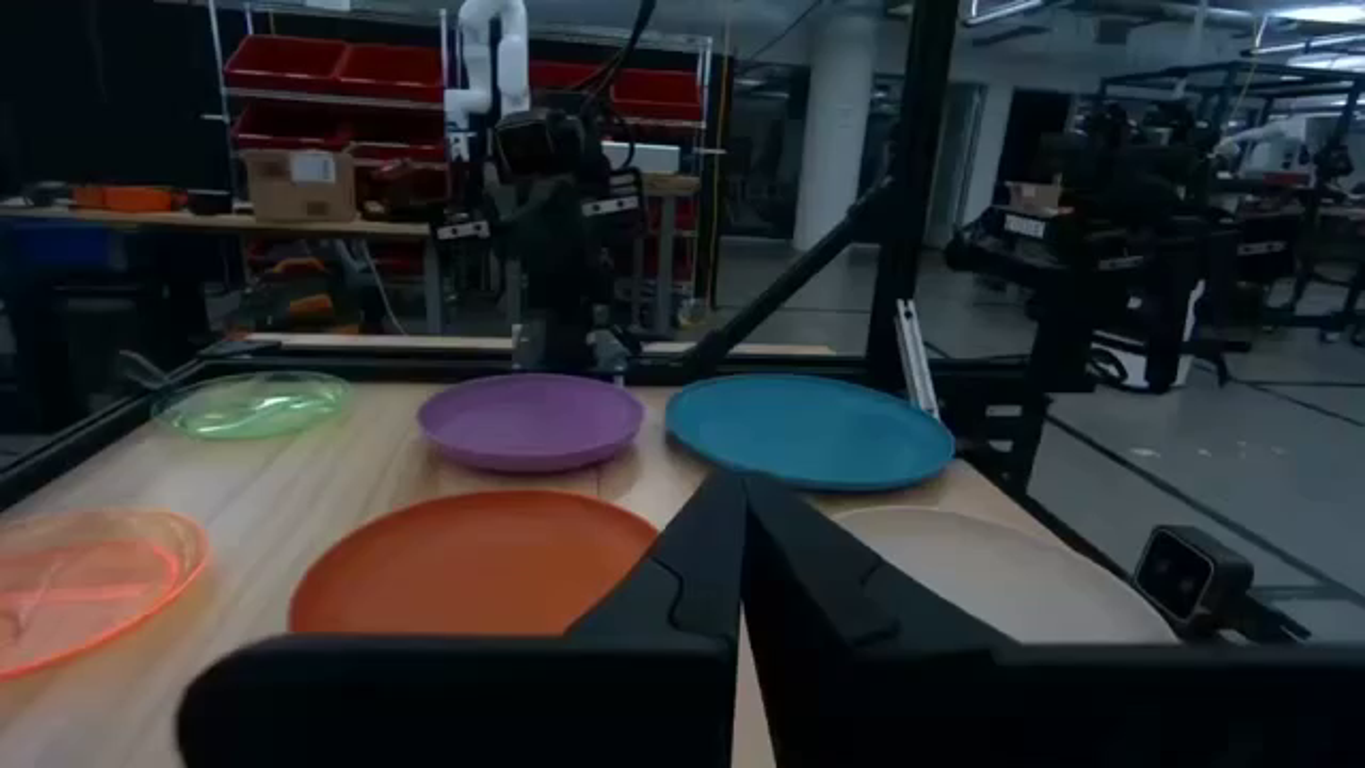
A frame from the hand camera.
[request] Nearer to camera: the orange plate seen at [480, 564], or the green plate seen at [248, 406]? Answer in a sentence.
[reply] That's the orange plate.
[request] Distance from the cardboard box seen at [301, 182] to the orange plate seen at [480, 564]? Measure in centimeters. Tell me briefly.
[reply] Close to 311.0 cm.
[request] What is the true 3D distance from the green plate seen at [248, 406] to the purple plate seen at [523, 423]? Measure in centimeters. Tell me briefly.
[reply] Just about 25.6 cm.
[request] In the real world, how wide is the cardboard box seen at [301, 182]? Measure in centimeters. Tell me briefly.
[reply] 28.5 cm
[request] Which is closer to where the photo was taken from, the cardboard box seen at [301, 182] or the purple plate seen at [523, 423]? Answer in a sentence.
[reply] The purple plate is closer to the camera.
